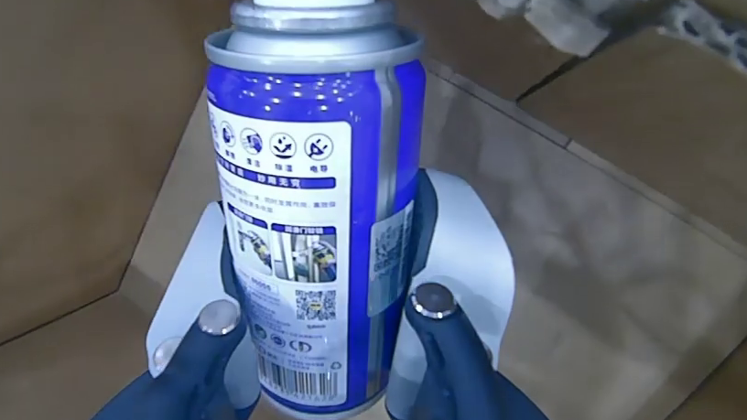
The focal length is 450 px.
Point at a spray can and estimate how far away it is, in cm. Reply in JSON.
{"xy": [314, 83], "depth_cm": 7.3}
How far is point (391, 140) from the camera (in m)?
0.08
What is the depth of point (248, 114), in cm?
7.7
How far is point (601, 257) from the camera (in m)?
0.20
